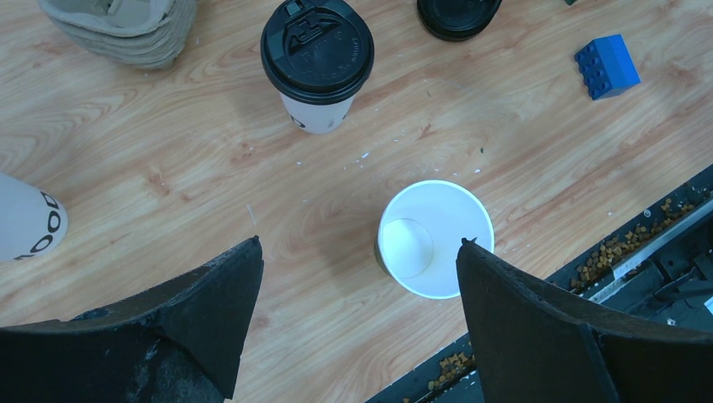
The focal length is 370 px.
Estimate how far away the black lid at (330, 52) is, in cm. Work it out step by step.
Real size ≈ 8.7 cm
Opposite edges: (261, 52), (373, 52)
Apparent size = 373 - 261 = 112 px
Depth = focal length * real size / apparent size = 370 * 8.7 / 112 = 28.7 cm
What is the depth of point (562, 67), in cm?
44.4
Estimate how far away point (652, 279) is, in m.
0.406
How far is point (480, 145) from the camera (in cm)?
40.9
